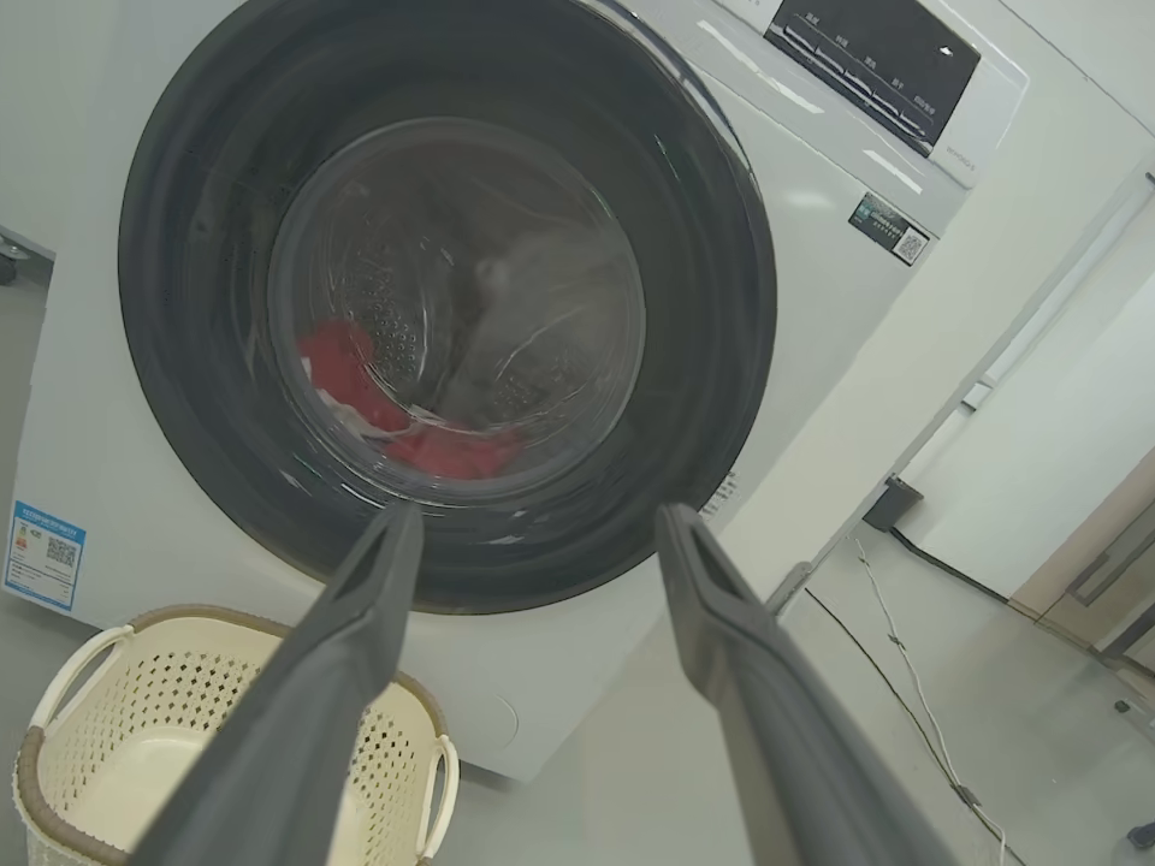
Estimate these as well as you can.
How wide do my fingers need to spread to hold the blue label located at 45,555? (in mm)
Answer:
64 millimetres
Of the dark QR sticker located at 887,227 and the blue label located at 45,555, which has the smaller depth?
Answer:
the dark QR sticker
